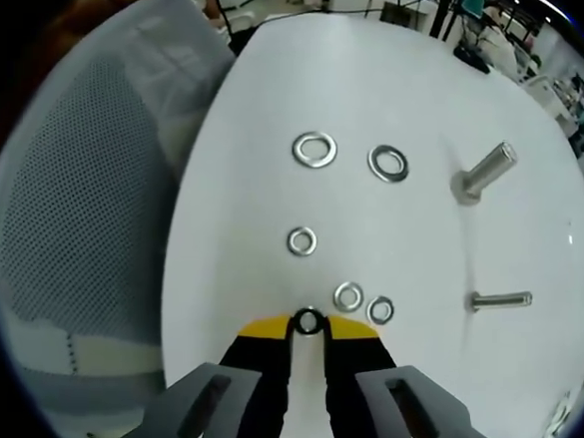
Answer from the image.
Prompt: Estimate the camera's range to the small washer at (308, 321). Use centimetres.
Response: The camera is 12.2 cm from the small washer at (308, 321).

Prompt: Estimate the camera's range to the point at (231, 246). Use centimetres.
Response: The camera is 14.2 cm from the point at (231, 246).

Prompt: Estimate the camera's range to the point at (408, 134). Use centimetres.
Response: The camera is 16.6 cm from the point at (408, 134).

Prompt: Estimate the camera's range to the point at (318, 281). Use centimetres.
Response: The camera is 13.1 cm from the point at (318, 281).

